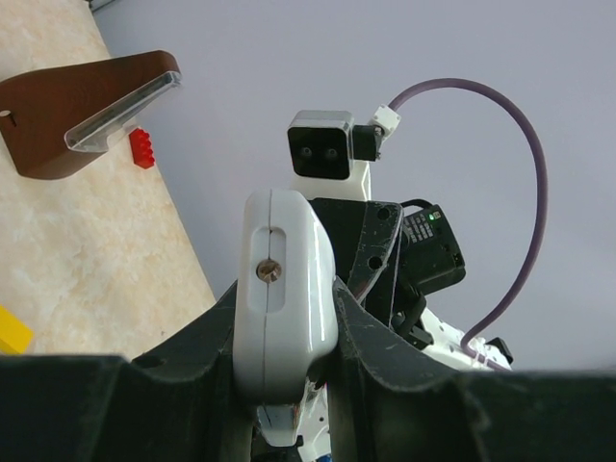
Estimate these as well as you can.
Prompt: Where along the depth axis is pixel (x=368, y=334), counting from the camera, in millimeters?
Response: About 91 mm from the camera.

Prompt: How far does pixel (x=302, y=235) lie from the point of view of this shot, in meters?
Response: Estimated at 0.096 m.

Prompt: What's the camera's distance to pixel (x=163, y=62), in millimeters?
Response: The depth is 428 mm.

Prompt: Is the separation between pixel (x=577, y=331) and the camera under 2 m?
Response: yes

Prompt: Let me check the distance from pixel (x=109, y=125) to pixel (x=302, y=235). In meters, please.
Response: Around 0.433 m, point to point.

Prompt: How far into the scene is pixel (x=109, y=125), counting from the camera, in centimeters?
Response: Looks like 45.0 cm.

